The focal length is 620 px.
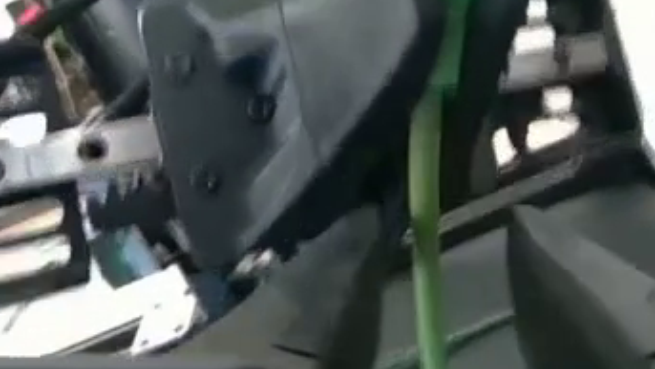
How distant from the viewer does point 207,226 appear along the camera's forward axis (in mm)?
123

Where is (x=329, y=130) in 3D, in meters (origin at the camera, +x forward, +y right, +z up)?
(0.089, 0.000, 0.008)

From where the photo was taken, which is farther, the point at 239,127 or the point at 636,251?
the point at 636,251

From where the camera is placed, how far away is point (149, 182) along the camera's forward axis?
0.14 metres

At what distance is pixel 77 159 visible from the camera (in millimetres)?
137

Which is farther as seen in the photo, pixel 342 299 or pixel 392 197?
pixel 392 197

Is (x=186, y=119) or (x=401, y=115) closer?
(x=401, y=115)

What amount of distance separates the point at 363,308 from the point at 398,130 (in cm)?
2.5

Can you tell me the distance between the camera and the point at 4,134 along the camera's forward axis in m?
0.14

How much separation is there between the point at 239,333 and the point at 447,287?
429mm

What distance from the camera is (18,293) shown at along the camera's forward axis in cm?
13.6

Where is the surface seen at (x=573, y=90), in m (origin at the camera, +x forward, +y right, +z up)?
(0.163, 0.068, 0.026)

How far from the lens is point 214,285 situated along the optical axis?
1.761 feet

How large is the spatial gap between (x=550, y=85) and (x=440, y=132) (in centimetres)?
8.7

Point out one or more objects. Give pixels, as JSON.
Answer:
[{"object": "stem", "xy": [430, 316]}]

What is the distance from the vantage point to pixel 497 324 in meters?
0.42

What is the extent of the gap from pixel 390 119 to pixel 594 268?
0.108 feet

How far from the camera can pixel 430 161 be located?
90 mm
